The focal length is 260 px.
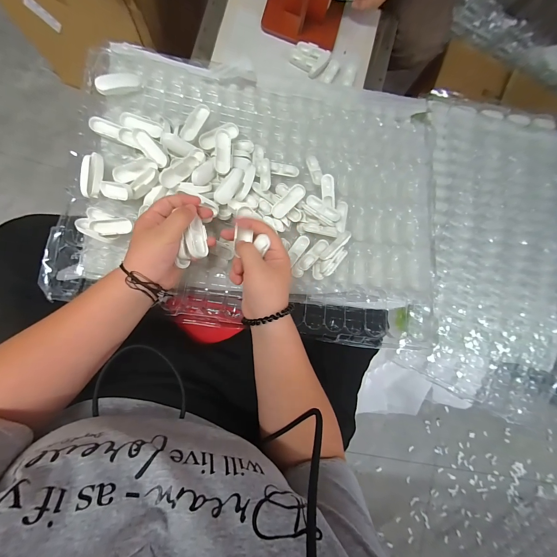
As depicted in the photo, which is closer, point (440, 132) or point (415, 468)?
point (440, 132)

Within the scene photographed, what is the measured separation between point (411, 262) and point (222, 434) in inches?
15.19

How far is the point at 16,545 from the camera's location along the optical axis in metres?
0.147

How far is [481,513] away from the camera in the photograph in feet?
3.636

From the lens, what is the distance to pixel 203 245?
1.120ft

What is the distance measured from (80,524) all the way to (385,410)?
1133 millimetres

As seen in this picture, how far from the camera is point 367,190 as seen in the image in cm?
47.6

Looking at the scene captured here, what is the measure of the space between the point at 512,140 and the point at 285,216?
25.14 inches

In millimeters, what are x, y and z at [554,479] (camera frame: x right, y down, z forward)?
(1202, 874, 1146)

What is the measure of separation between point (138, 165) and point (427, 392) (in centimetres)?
116.8

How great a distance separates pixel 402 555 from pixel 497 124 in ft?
5.013

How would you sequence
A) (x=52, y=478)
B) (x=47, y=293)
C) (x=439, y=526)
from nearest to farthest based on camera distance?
(x=52, y=478), (x=47, y=293), (x=439, y=526)

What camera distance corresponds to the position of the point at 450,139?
62.5cm

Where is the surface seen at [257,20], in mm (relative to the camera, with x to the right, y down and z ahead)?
(-43, -535, 546)

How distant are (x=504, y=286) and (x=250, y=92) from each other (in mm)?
710

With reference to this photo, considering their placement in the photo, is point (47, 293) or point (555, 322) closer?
point (47, 293)

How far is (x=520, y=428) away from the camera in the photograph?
1.096 metres

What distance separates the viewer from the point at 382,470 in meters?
1.068

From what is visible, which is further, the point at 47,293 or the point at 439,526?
the point at 439,526

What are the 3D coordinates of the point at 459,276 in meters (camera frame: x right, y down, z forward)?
(0.409, -0.005, 0.595)

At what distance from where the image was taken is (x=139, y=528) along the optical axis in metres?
0.178

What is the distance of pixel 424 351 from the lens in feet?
1.822

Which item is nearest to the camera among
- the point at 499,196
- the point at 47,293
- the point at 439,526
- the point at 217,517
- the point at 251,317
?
the point at 217,517
